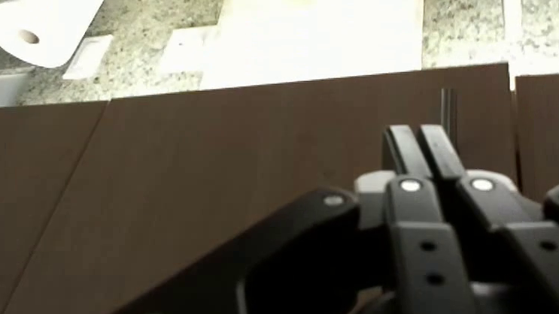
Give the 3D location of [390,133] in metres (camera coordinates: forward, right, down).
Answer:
(0.163, 0.033, -0.007)

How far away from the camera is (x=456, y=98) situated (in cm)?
42.6

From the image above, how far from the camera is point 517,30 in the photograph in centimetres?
70.5

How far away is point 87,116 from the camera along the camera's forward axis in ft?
1.89

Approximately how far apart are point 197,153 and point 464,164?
0.23 metres

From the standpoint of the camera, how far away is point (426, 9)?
37.33 inches

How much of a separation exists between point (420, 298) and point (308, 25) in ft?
2.95

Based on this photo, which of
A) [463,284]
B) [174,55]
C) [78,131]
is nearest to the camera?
[463,284]

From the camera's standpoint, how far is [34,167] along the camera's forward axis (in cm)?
56.4

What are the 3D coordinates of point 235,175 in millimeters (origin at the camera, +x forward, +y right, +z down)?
(463, -36, 15)

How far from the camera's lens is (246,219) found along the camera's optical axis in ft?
1.43

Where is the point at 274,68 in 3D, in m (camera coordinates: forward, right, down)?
(0.925, -0.008, -0.150)

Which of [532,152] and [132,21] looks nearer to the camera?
[532,152]

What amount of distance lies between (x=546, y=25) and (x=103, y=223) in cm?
73.8

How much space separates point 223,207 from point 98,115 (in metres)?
0.20

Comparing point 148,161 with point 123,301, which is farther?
point 148,161

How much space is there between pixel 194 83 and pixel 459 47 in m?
0.47

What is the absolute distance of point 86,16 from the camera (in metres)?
1.08

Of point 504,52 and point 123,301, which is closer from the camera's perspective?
point 123,301

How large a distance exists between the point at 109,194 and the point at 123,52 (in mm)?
688

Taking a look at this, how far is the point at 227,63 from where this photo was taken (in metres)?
0.96

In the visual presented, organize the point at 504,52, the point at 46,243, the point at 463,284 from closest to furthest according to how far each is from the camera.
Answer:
the point at 463,284, the point at 46,243, the point at 504,52

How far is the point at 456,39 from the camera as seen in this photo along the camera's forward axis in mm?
893
